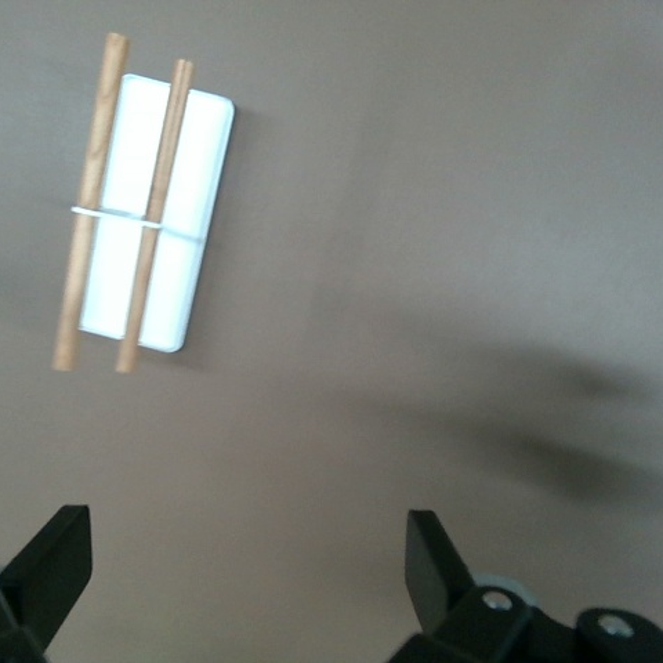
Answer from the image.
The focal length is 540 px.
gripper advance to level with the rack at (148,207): 25.2 cm
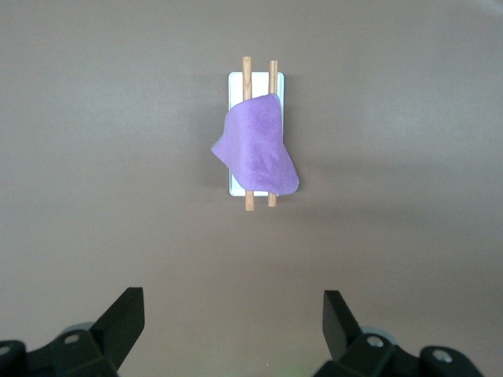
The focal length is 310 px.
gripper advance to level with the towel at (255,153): 32.9 cm
